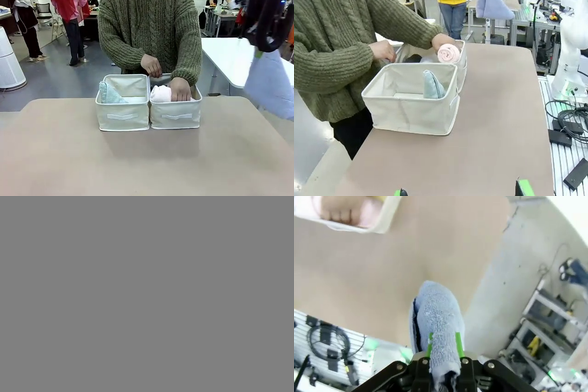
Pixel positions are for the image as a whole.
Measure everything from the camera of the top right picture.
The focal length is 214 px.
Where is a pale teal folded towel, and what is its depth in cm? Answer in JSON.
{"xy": [432, 84], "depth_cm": 58.3}
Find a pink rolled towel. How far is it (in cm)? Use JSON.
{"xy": [450, 54], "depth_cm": 75.1}
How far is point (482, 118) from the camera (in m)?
0.72
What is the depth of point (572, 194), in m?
0.62
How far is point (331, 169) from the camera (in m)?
1.73
